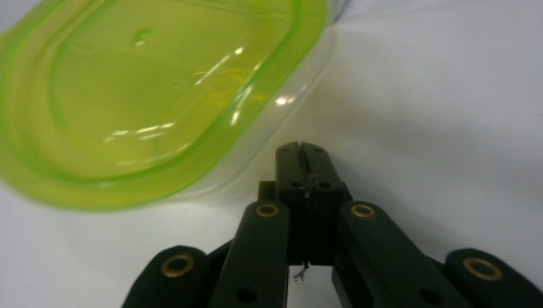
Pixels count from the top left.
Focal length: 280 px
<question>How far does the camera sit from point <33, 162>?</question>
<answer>15.6cm.</answer>
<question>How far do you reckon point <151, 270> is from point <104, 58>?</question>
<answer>17.7cm.</answer>
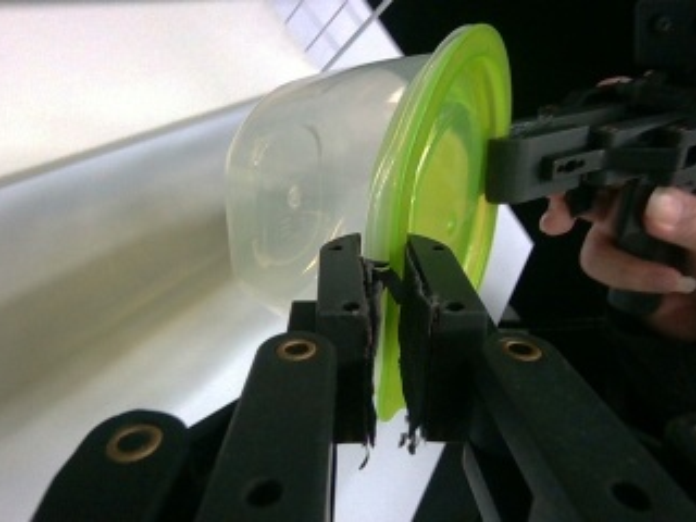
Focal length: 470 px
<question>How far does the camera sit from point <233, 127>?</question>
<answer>30.0cm.</answer>
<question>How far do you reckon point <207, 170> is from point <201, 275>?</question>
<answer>6.7cm.</answer>
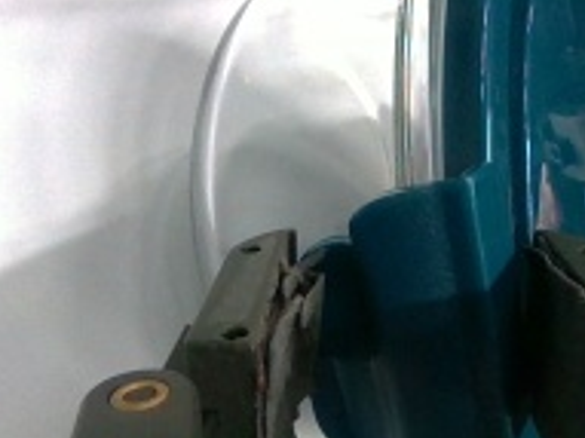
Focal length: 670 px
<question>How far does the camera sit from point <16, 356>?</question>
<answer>12.6cm.</answer>
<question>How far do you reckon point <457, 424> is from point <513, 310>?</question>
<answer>1.8cm.</answer>
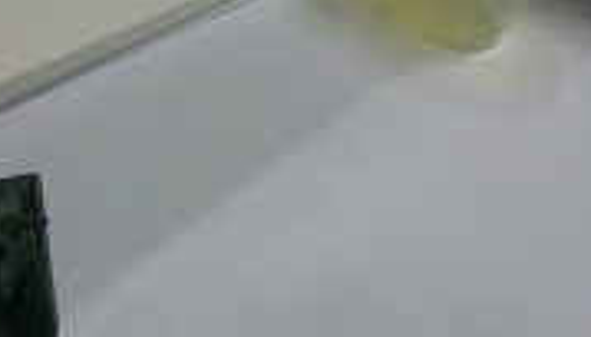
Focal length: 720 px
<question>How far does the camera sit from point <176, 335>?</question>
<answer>20.8cm.</answer>
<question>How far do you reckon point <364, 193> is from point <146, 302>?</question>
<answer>9.5cm.</answer>
